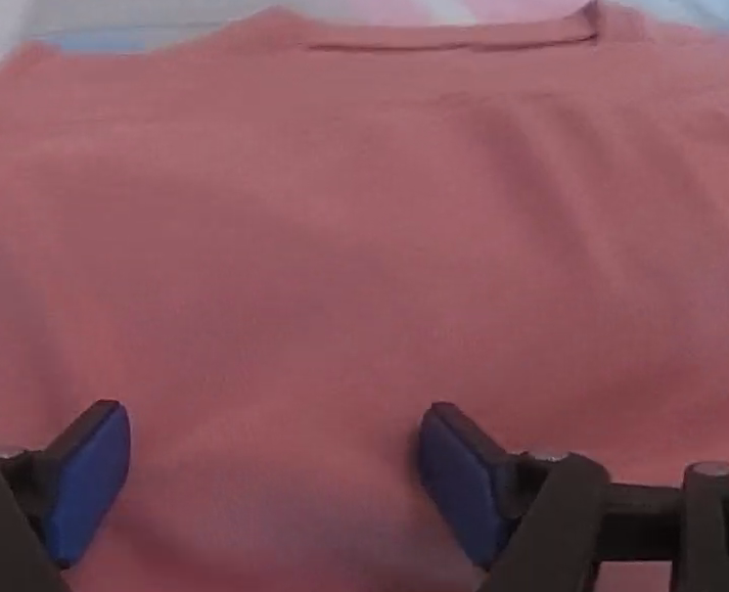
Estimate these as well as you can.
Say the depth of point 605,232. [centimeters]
From the look of it, point 605,232 is 22.7 centimetres from the camera.
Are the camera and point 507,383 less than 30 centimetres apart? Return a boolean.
true
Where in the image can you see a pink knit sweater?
396,245
